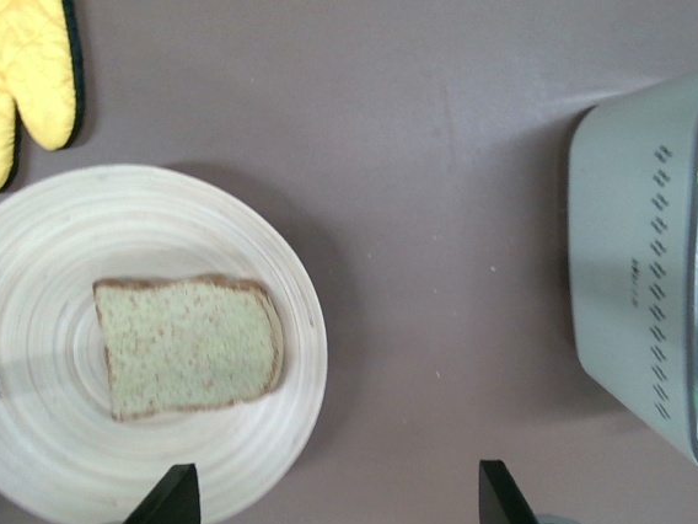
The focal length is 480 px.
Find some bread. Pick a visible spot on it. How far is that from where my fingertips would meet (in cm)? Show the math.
Where the fingertips would meet: at (338, 470), depth ~ 16.4 cm
Bread: at (193, 343), depth ~ 40.7 cm
Ahead = object depth - fingertip depth = 40.7 - 16.4 = 24.3 cm
Right of the fingertips ~ -14.1 cm
Down from the fingertips ~ -2.0 cm
Straight-line distance = sqrt(ahead**2 + right**2 + down**2) = sqrt(24.3**2 + (-14.1)**2 + (-2.0)**2) = 28.2 cm
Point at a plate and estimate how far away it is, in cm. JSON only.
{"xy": [52, 449], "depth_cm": 42.6}
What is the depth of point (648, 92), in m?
0.296
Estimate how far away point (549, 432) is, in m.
0.461
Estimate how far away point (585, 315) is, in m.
0.391
